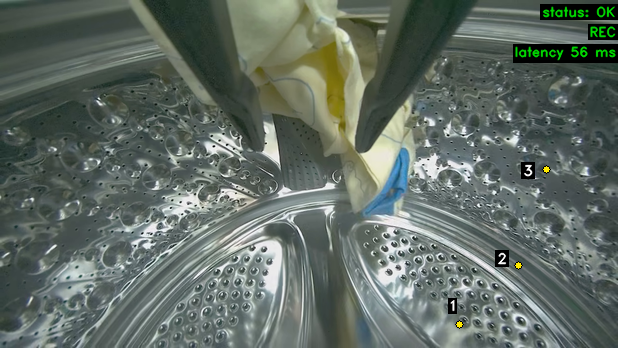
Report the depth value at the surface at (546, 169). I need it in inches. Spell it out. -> eight inches
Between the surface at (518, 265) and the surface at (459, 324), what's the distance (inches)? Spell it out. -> four inches
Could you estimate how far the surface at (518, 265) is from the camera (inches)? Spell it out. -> ten inches
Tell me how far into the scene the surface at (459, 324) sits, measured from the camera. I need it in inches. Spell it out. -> nine inches
